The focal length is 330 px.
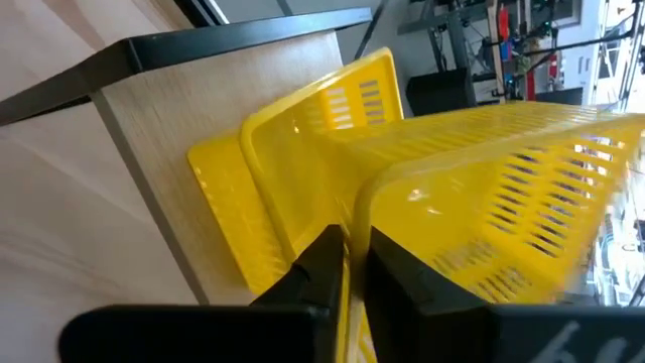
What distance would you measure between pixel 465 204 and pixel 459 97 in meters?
3.251

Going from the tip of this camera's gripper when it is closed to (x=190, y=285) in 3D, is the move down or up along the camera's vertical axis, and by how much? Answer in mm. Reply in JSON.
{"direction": "down", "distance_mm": 33}

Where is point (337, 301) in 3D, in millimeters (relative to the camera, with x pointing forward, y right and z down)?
(67, 3, 24)

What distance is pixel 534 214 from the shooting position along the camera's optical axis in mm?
191

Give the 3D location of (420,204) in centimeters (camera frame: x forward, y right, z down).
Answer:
(18.5, 5.4, 1.1)

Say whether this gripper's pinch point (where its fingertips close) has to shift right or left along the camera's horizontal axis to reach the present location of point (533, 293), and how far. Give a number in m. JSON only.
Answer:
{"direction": "right", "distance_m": 0.106}

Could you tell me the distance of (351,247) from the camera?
9.0cm

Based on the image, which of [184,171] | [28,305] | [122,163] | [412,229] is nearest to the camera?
[184,171]

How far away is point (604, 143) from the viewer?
0.523 feet

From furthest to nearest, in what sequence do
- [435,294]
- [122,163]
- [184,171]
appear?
[122,163]
[184,171]
[435,294]

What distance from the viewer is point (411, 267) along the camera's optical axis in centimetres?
7.3

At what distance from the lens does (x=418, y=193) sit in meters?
0.181

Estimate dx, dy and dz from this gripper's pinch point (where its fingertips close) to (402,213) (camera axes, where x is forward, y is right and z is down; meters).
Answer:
(0.071, 0.033, -0.003)

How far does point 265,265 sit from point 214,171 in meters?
0.059

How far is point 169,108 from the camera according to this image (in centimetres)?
15.1

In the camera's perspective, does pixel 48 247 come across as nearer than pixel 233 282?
No

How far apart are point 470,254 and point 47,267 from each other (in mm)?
291

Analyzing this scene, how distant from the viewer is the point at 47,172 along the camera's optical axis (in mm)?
231

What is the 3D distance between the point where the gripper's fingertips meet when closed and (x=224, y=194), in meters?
0.083

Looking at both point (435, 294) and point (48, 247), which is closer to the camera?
point (435, 294)

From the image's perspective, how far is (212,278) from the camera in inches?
6.70

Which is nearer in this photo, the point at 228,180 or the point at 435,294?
the point at 435,294

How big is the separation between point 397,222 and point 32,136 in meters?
0.252

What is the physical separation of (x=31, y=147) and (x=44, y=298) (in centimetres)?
10.7

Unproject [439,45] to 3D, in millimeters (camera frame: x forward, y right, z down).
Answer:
(3146, 1117, -1345)

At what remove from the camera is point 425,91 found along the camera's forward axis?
3145 millimetres
